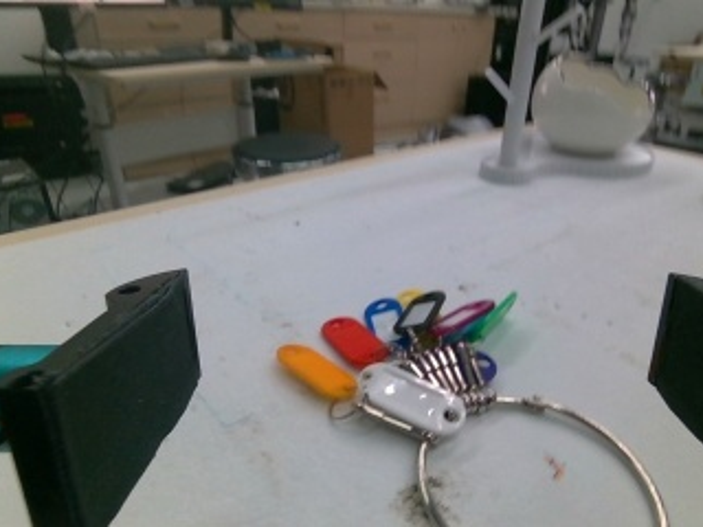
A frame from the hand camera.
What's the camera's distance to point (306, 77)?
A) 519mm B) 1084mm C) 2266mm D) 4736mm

C

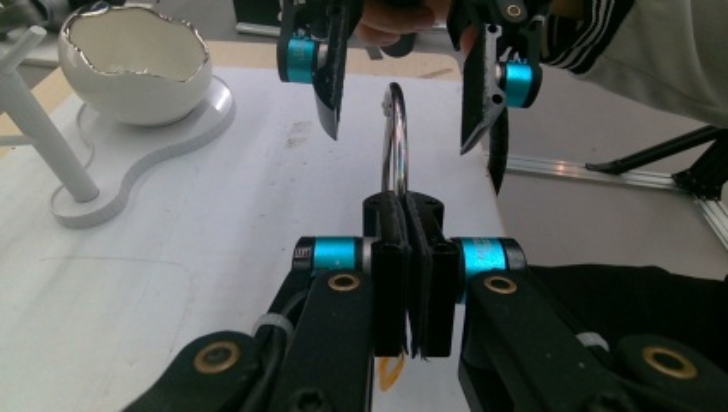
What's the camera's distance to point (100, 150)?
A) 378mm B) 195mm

A

